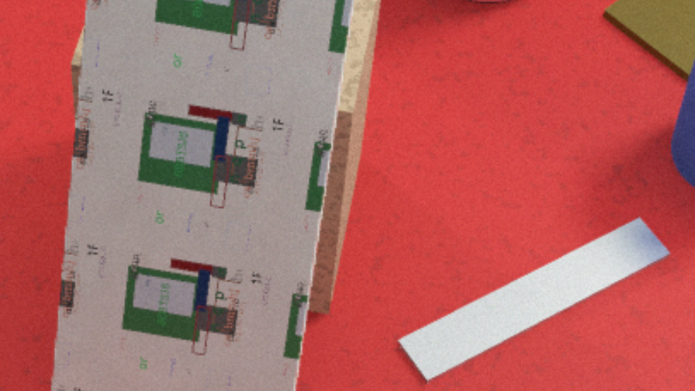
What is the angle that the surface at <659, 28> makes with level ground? 0 degrees.
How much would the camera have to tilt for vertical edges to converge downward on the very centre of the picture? 37 degrees.
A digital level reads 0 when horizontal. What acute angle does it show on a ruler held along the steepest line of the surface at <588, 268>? 0 degrees.
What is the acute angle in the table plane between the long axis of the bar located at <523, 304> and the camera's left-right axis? 32 degrees.
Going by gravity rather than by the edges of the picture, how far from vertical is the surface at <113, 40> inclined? 29 degrees.
